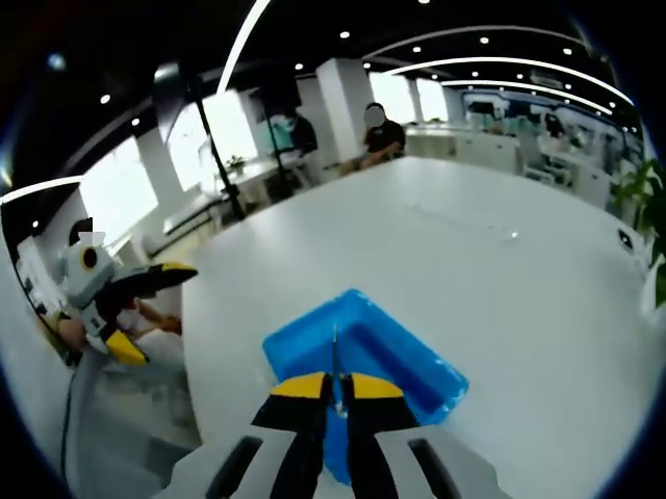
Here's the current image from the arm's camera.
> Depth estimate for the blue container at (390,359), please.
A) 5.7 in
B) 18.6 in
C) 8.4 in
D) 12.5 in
C
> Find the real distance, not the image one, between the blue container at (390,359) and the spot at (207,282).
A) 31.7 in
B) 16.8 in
B
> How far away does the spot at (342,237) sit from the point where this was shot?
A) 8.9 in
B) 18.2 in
B
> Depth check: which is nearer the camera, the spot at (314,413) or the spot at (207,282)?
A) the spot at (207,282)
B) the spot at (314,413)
B
